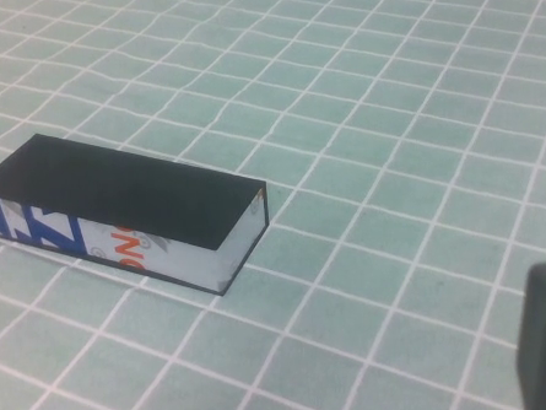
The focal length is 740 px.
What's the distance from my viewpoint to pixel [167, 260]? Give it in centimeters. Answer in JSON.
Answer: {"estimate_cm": 44.2}
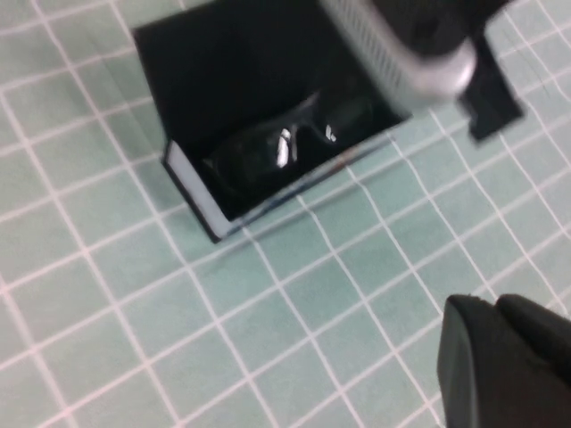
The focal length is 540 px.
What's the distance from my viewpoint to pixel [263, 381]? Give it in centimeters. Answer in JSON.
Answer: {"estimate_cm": 32.3}
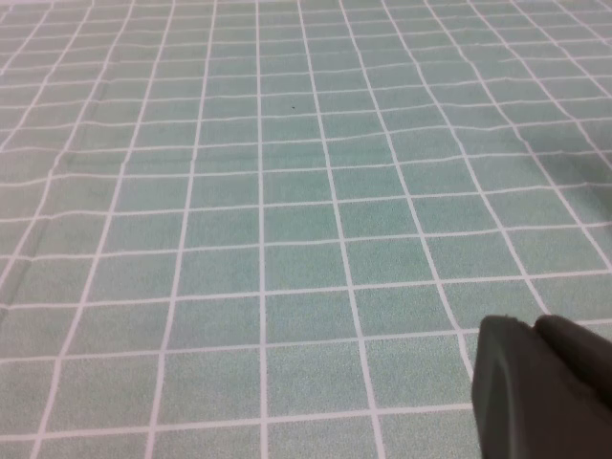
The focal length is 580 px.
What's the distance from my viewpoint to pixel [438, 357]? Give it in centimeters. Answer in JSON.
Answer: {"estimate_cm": 27.2}
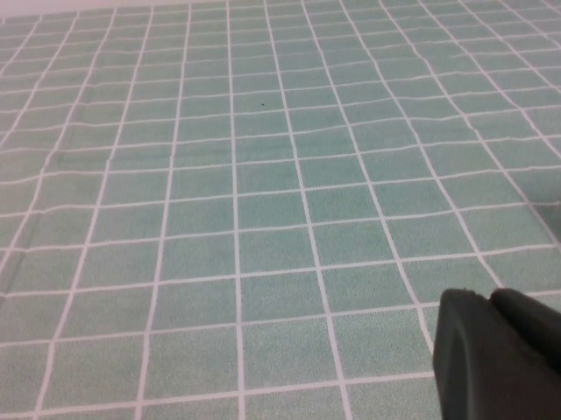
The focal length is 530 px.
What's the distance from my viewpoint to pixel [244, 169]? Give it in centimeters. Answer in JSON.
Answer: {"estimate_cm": 39.6}
